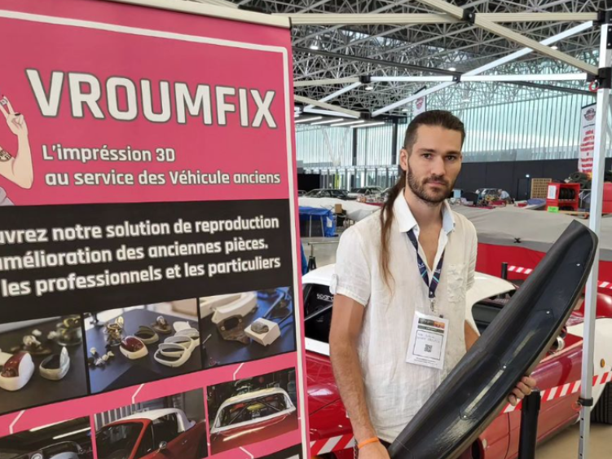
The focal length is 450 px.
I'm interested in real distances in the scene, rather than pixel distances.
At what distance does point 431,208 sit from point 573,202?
41.5 feet

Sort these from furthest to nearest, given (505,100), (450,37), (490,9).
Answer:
(505,100) > (450,37) > (490,9)

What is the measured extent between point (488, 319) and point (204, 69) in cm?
279

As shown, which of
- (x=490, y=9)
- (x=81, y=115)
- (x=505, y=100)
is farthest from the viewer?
(x=505, y=100)

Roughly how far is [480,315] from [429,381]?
1928 mm

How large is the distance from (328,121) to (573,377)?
35784 millimetres

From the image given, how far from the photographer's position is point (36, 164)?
3.36ft

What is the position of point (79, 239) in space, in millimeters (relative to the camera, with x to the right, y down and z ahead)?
(-535, 23, 1076)

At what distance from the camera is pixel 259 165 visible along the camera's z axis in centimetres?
132

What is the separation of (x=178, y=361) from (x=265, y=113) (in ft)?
2.41

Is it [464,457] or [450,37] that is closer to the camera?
[464,457]

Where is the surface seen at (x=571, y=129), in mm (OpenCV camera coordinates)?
(16905, -6379, 28121)

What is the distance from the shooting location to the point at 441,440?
1212 mm

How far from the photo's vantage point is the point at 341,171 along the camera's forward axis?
1522 inches

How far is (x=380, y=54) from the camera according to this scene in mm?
23624

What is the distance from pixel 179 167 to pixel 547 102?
111ft

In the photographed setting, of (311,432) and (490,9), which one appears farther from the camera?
(490,9)

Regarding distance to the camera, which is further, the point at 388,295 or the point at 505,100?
the point at 505,100

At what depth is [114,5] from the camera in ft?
3.59

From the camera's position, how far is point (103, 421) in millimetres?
1126

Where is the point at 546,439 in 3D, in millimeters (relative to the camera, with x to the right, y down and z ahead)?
(1730, 1506, 3173)

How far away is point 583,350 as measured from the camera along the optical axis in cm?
259

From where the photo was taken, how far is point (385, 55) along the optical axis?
24302mm
